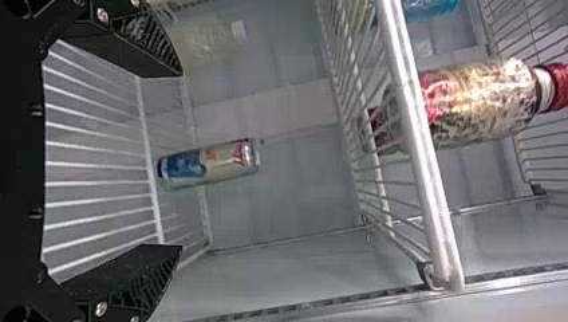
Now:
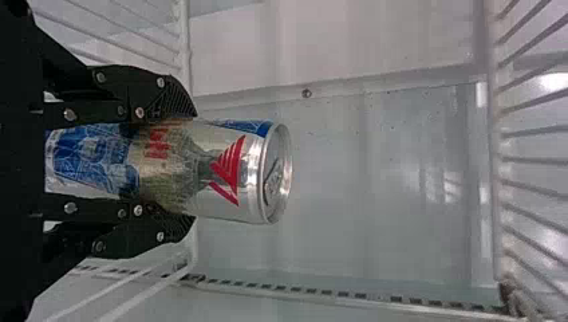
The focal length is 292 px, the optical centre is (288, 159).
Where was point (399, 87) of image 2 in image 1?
[308, 134]
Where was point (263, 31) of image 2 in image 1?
[236, 112]
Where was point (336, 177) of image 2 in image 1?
[284, 182]
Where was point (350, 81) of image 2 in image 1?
[284, 133]
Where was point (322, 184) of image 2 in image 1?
[277, 187]
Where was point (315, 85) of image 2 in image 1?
[267, 137]
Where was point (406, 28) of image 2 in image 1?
[306, 108]
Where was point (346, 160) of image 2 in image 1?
[288, 173]
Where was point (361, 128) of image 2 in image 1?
[293, 156]
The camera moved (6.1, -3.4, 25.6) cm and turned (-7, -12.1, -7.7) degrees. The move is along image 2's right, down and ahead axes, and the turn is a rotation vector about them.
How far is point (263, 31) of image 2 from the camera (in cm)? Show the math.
Same point in image 1: (236, 112)
Lens distortion: small
Without the rotation = (236, 112) rotated by (7, 12.1, 7.7) degrees = (307, 73)
Disparity in x = 307 - 263 = 44 px
Pixels from centre = 307 - 288 = 19 px
Depth = (focal length × move right - pixels from centre × move ahead) / disparity = (292 × 6.1 - 19 × 25.6) / 44 = (1781.2 - 486.4) / 44 = 1294.8 / 44 = 29.4 cm
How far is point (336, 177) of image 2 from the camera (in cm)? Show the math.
Same point in image 1: (284, 182)
Lens distortion: small
Without the rotation = (284, 182) rotated by (7, 12.1, 7.7) degrees = (346, 150)
Disparity in y = 150 - 177 = -27 px
Pixels from centre = 150 - 159 = -9 px
Depth = (focal length × move down - pixels from centre × move ahead) / disparity = (292 × (-3.4) - (-9) × 25.6) / (-27) = (-992.8 - (-230.4)) / (-27) = -762.4 / (-27) = 28.2 cm
